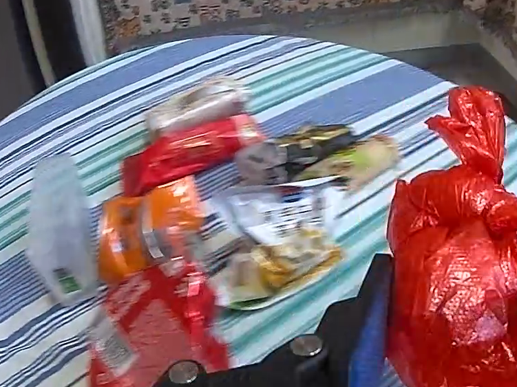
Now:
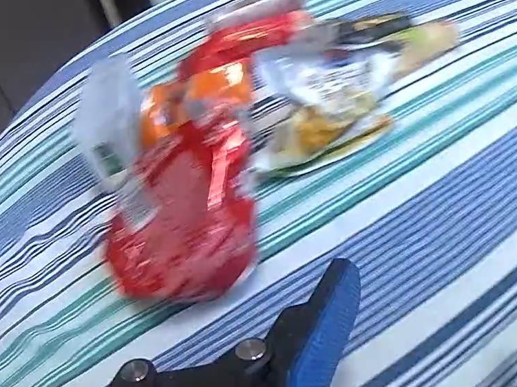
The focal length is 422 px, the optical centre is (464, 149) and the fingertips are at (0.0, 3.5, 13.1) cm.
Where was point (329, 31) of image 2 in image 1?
[277, 154]
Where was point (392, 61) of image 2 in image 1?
[341, 194]
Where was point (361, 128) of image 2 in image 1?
[315, 262]
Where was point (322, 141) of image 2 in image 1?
[281, 280]
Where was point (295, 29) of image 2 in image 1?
[240, 137]
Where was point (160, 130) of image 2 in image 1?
[120, 260]
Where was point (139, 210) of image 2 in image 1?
[117, 354]
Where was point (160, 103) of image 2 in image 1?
[115, 227]
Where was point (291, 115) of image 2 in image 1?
[247, 249]
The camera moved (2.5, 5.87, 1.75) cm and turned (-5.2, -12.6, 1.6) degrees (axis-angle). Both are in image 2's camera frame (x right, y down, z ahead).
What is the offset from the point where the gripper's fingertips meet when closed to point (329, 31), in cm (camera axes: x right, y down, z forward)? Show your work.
Same point in image 1: (277, 154)
Lens distortion: too large to triangulate
Estimated depth ≈ 26.1 cm
Right of the camera ≈ -8.9 cm
Down from the camera ≈ -7.8 cm
Offset = (right, down, depth) - fingertips = (-8.9, -7.8, 26.1) - (0.0, 3.5, 13.1) = (-8.9, -11.3, 13.0) cm
Would closing now pinch that exact spot? no
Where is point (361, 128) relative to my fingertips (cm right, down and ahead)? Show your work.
Same point in image 1: (315, 262)
Lens distortion: too large to triangulate
Estimated depth ≈ 23.8 cm
Right of the camera = (x - centre x) * depth / focal length = (361 - 464) * 23.8 / 422 = -5.8 cm
Down from the camera = (y - centre y) * depth / focal length = (128 - 149) * 23.8 / 422 = -1.2 cm
Offset = (right, down, depth) - fingertips = (-5.8, -1.2, 23.8) - (0.0, 3.5, 13.1) = (-5.8, -4.7, 10.7) cm
Would closing now pinch that exact spot? no
